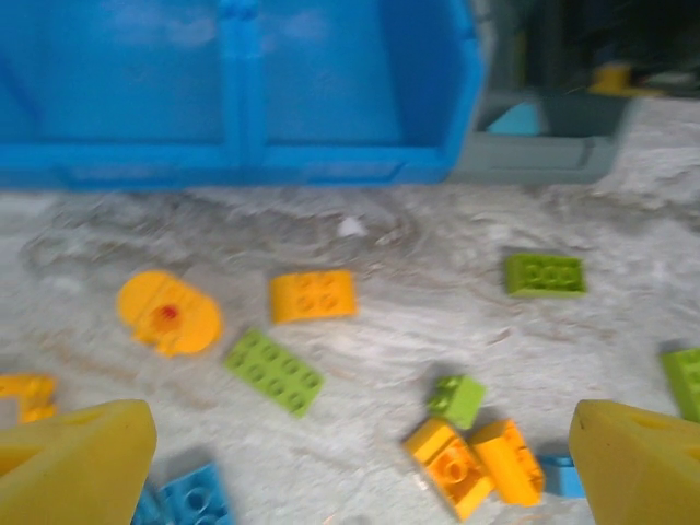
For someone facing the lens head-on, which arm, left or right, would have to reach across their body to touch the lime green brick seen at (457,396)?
Right
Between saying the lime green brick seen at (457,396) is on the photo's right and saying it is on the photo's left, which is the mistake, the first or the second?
The second
